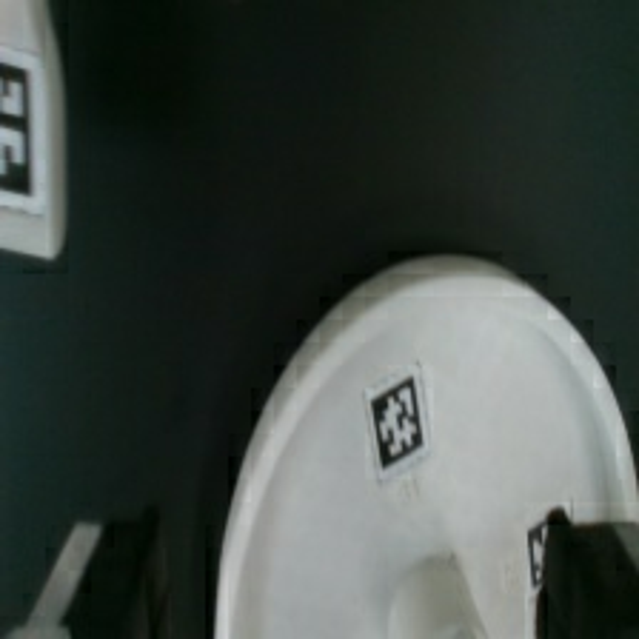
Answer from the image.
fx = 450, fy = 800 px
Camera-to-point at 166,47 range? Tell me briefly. Close to 17 centimeters.
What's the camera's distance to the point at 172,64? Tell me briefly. Somewhere near 17 centimeters.
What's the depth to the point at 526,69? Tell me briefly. 19 centimeters, roughly.
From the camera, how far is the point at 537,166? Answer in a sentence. I'd estimate 19 centimeters.
